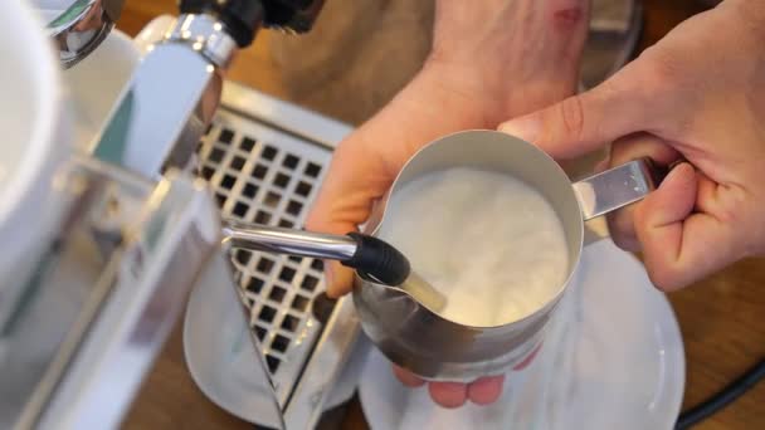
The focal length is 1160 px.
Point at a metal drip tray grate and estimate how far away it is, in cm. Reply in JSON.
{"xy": [269, 199], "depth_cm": 58.2}
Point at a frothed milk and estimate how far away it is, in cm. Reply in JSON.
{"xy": [481, 243], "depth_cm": 46.2}
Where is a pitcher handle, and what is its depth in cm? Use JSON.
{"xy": [617, 187], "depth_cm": 45.5}
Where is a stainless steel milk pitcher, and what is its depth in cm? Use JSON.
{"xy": [515, 337], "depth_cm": 44.1}
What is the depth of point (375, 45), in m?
0.672
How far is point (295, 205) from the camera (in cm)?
58.0
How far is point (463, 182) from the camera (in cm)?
47.2
